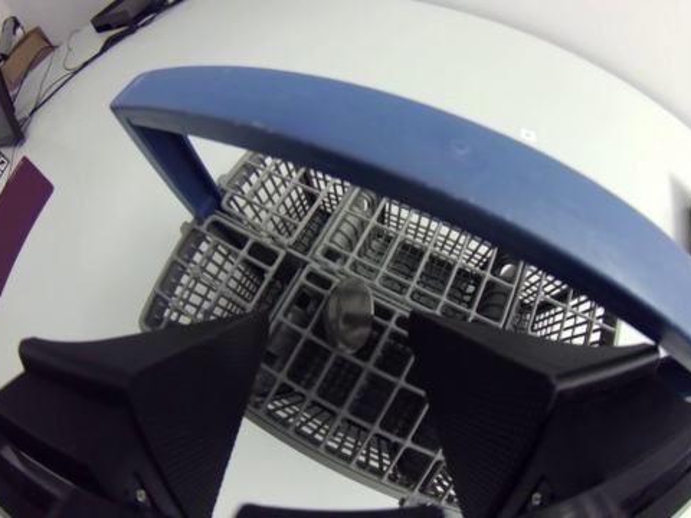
The camera is separated from the point at 245,17 by 450 millimetres.
The camera is separated from the blue handle near 439,160 by 43 millimetres.
The camera is separated from the point at 350,55 by 374 millimetres.
The camera is separated from the point at 445,33 by 383 millimetres.
